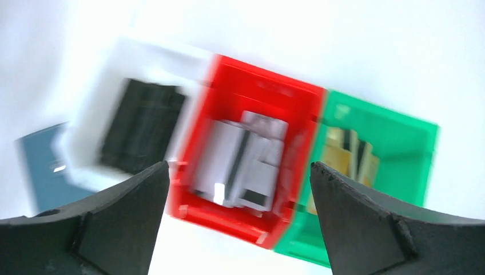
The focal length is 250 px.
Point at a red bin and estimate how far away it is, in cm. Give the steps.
Pixel: (246, 88)
Opposite edges: (221, 231), (274, 73)
Apparent span = √((274 - 221)² + (231 - 73)²) = 167 px
Physical span ≈ 17.9 cm
Depth = focal length · physical span / apparent span = 250 · 17.9 / 167 = 26.8 cm
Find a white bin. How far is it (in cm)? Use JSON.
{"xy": [148, 59], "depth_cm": 29.8}
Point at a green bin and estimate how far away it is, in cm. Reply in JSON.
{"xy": [401, 136], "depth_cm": 26.8}
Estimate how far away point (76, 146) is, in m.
0.26
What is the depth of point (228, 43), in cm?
34.4
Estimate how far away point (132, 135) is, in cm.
29.4
